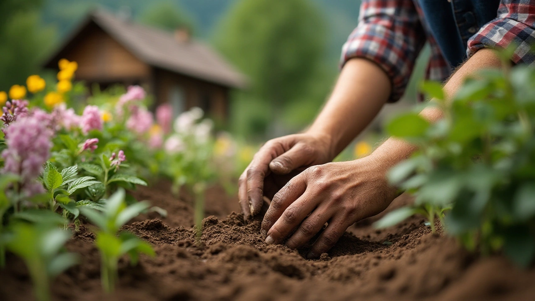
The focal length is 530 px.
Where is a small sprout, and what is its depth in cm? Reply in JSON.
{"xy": [110, 237], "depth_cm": 54.4}
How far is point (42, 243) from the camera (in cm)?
51.6
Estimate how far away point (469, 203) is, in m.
0.518
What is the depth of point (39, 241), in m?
0.514
